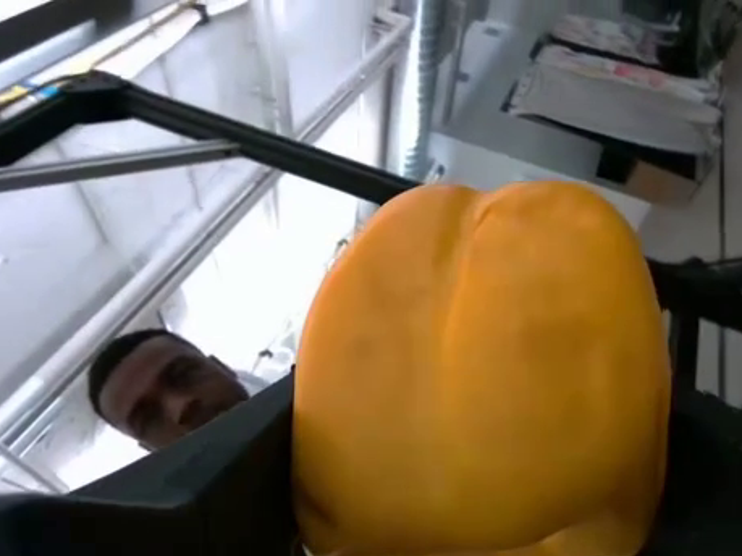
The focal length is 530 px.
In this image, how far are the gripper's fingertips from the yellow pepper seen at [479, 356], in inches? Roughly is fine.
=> I'd put it at 1 in.
